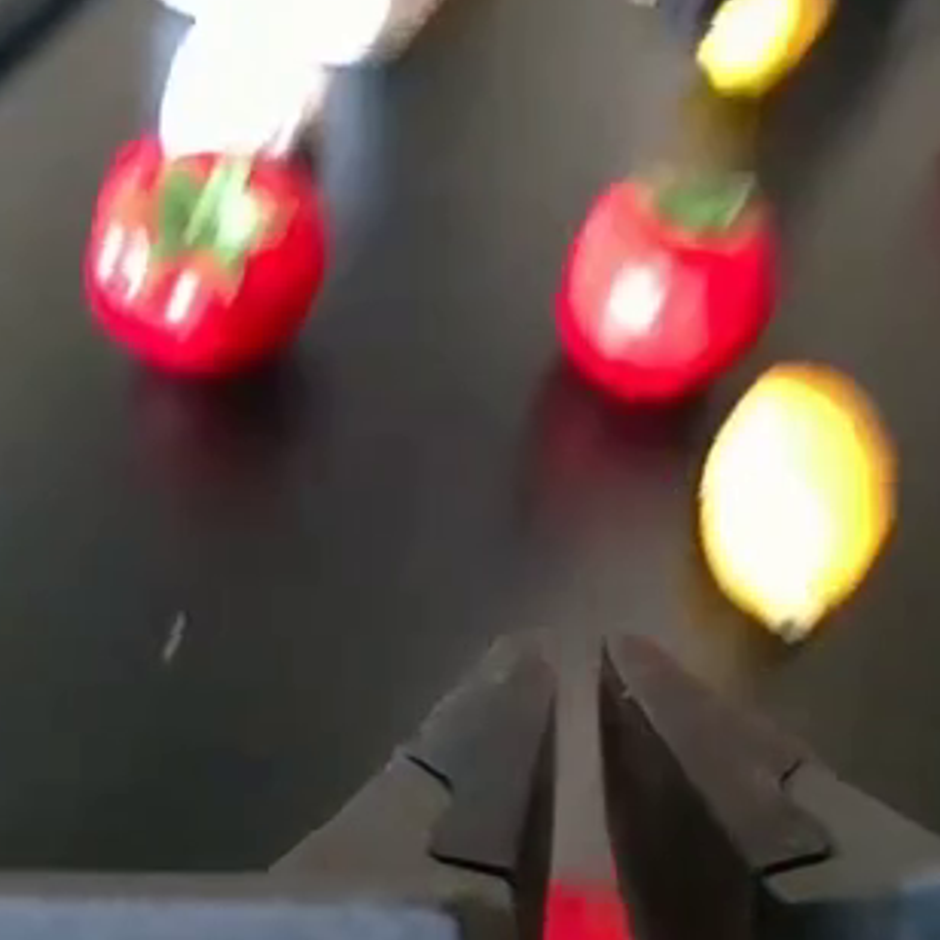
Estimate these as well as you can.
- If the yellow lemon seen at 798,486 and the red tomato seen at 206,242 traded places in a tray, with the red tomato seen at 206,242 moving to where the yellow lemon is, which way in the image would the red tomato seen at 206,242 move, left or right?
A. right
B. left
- A. right
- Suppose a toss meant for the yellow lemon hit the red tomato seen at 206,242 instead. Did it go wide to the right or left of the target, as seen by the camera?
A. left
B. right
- A. left
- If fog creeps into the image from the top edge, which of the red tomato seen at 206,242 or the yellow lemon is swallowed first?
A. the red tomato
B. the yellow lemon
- A. the red tomato
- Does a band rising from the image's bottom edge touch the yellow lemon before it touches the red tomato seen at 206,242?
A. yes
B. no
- A. yes
